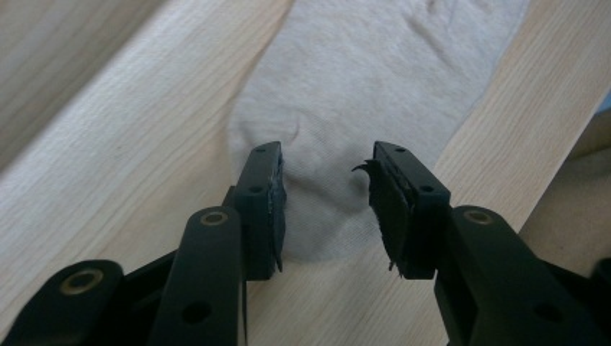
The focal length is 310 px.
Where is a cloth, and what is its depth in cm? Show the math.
Location: (373, 69)
Edge pixels: (271, 45), (441, 148)
Size in pixels = √((441 − 271)² + (148 − 45)²) = 199 px
True size ≈ 8.4 cm
Distance from the camera = focal length × true size / size in pixels = 310 × 8.4 / 199 = 13.1 cm
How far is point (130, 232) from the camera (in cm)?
10.9
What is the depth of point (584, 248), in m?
0.166
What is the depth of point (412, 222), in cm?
7.7
